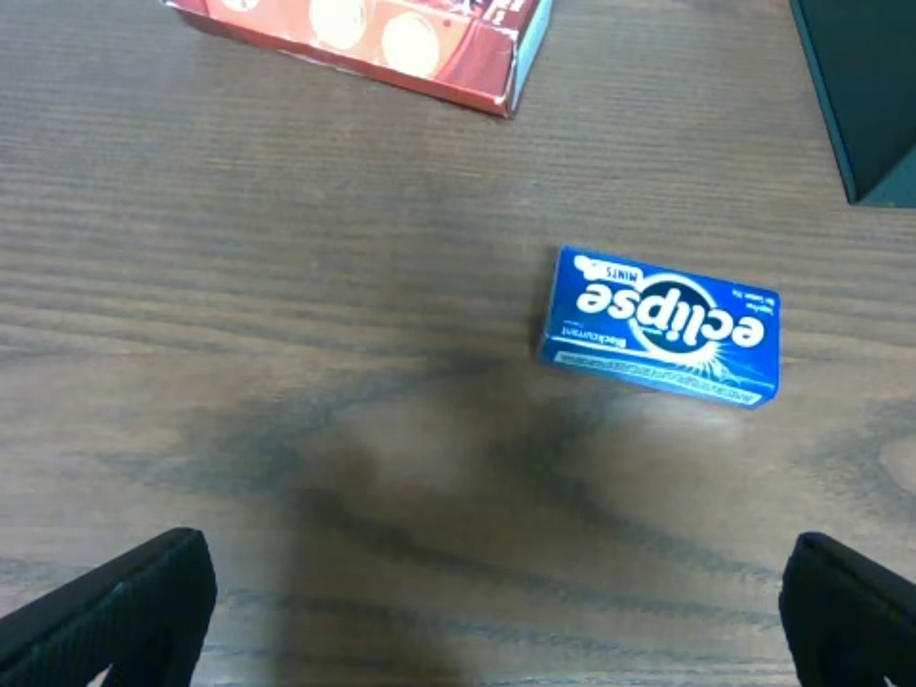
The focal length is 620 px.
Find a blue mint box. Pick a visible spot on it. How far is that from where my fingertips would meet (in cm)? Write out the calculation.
Where the fingertips would meet: at (487, 564), depth: about 9.5 cm
Blue mint box: at (668, 331), depth: about 19.8 cm
Forward = object depth - fingertip depth = 19.8 - 9.5 = 10.3 cm
Right of the fingertips: about 5.7 cm
Down from the fingertips: about -3.8 cm
Straight-line distance = sqrt(forward^2 + right^2 + down^2) = sqrt(10.3^2 + 5.7^2 + (-3.8)^2) = 12.4 cm
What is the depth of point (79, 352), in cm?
20.3
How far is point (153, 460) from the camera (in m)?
0.191
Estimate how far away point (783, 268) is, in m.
0.238
